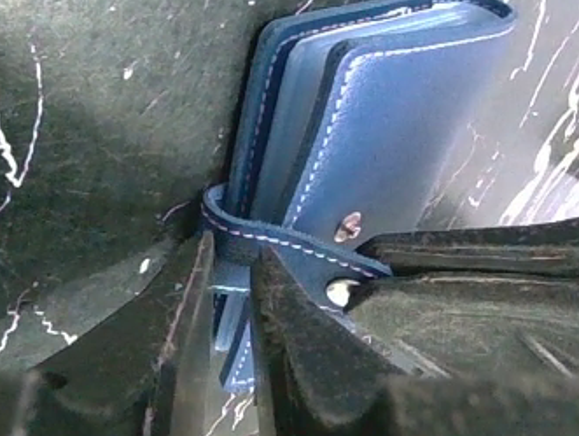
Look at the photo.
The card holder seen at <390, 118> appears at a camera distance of 14.5 cm.
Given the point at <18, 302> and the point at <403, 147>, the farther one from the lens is the point at <403, 147>.
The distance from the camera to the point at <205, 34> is 12.3 cm.
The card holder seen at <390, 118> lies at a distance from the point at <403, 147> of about 1.4 cm.
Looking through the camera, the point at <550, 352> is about 14.7 cm away.
